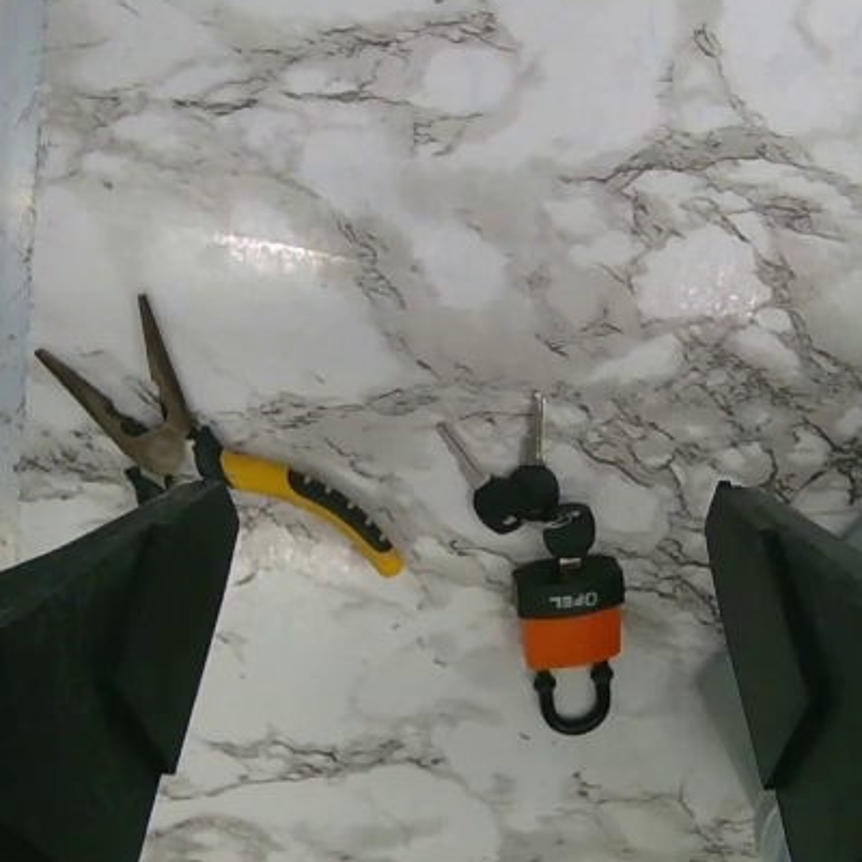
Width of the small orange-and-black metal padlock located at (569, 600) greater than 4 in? no
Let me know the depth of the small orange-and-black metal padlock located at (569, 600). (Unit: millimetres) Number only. 349
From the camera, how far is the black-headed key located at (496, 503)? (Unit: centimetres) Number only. 35.6
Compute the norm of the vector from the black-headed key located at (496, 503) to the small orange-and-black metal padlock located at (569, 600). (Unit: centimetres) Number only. 5.0
